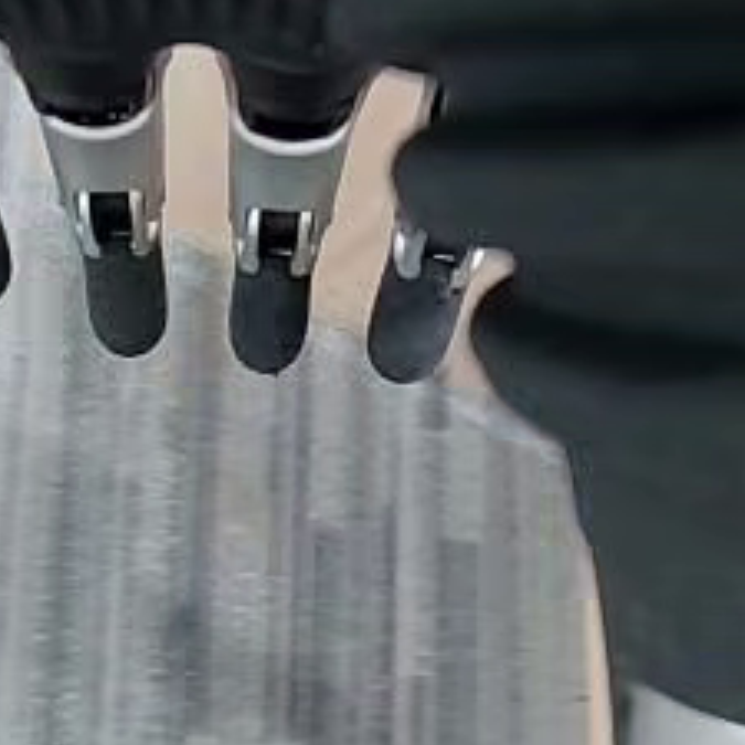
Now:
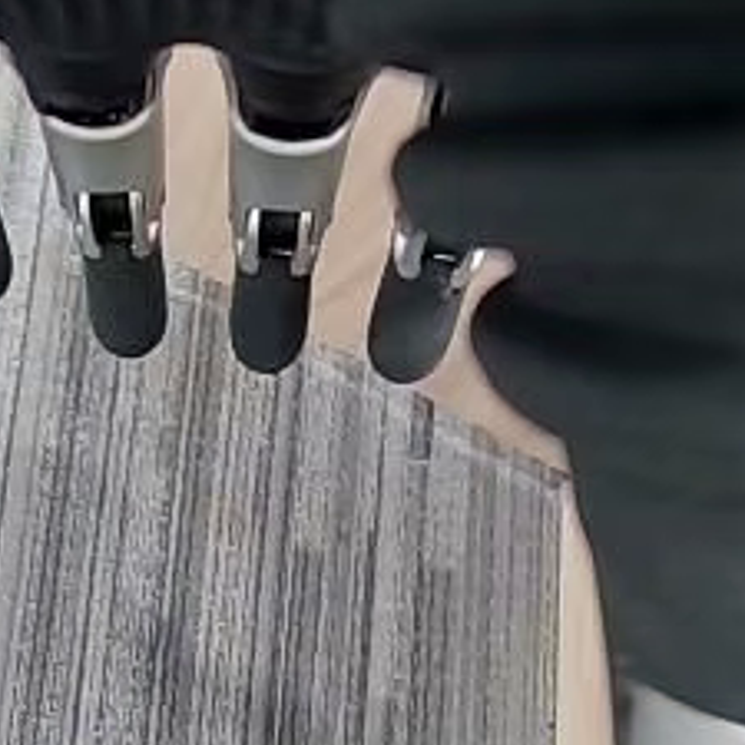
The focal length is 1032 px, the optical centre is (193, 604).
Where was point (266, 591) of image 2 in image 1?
[284, 572]
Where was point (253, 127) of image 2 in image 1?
on the gripper
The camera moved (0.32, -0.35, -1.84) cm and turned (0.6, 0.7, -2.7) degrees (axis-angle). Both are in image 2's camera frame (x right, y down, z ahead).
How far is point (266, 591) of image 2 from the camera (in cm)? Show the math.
Match in image 1: (284, 572)
Lens distortion: small
With the camera's turn undone = (284, 572) rotated by (-0.6, -0.7, 2.7) degrees = (272, 587)
Shift in x = 272 - 266 = 6 px, too small to triangulate
Depth by eye ≈ 66.1 cm
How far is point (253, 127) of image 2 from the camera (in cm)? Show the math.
Match in image 1: it moves with the camera, so can't triangulate
Depth by eye ≈ 13.3 cm
